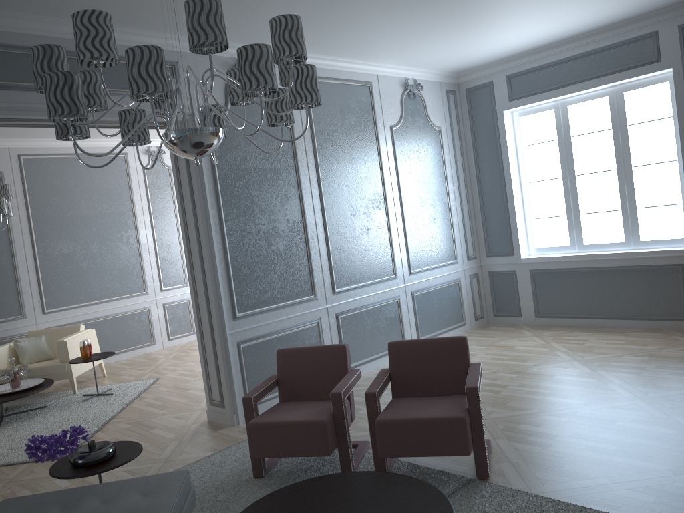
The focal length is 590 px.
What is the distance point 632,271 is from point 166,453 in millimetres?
4276

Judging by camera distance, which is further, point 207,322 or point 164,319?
point 164,319

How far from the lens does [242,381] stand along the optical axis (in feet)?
14.1

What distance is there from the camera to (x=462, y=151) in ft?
21.1

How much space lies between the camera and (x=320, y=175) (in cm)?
497

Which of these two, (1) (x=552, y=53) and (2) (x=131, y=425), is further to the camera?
(1) (x=552, y=53)

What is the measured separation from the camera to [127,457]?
2.75 meters

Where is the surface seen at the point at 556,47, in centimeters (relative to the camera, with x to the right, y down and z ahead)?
(205, -190, 565)

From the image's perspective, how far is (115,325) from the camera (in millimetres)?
7348

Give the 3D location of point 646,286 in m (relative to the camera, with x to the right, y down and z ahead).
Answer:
(2.76, 0.37, 5.37)

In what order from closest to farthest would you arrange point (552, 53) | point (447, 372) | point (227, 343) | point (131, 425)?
point (447, 372)
point (227, 343)
point (131, 425)
point (552, 53)

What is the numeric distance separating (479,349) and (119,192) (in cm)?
484

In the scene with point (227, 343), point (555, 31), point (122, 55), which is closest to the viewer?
point (122, 55)

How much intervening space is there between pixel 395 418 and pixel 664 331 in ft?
11.4

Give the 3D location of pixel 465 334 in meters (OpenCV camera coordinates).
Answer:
(1.30, 0.92, 6.19)

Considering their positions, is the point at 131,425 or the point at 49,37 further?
the point at 131,425

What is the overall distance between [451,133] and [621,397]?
3.41 meters

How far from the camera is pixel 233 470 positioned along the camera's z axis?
3399 millimetres

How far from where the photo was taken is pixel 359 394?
4.58m

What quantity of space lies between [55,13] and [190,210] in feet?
4.87

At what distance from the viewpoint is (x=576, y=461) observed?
2.96 metres

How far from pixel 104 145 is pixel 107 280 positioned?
1.68m

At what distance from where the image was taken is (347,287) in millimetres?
5092
